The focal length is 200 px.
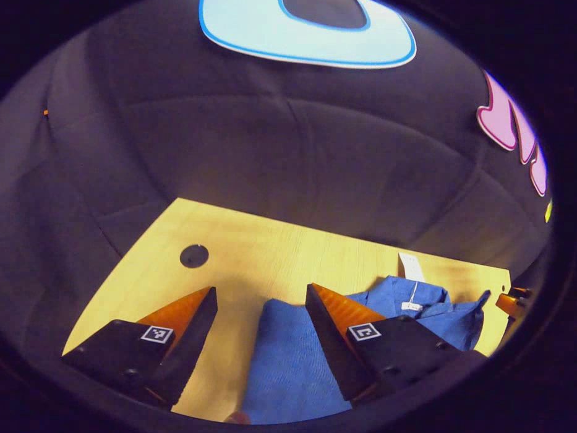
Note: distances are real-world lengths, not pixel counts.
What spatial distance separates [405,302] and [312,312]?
0.892 ft

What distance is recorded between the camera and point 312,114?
248 millimetres

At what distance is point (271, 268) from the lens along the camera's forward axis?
1.124 ft

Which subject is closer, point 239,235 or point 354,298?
point 354,298

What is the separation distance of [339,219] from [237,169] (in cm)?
23.3

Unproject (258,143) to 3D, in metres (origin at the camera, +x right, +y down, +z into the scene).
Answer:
(-0.044, -0.135, 0.300)

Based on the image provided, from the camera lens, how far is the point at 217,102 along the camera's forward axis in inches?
9.51

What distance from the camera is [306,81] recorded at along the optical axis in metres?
0.21

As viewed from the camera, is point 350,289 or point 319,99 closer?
point 319,99

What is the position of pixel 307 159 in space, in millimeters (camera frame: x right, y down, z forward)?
(33, -105, 312)

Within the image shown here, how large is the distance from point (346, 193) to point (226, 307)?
0.30m

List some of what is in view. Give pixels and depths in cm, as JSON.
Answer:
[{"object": "wooden table", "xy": [245, 242], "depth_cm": 38.4}, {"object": "blue ribbed garment", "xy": [288, 359], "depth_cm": 19.9}]

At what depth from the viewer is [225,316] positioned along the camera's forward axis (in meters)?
0.26

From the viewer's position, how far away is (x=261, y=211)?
0.44 m

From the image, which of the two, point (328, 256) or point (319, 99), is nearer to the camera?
point (319, 99)

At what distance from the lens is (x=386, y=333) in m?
0.07

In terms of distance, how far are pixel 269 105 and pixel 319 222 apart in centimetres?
28.2

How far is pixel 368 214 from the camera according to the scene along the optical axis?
37.6 centimetres
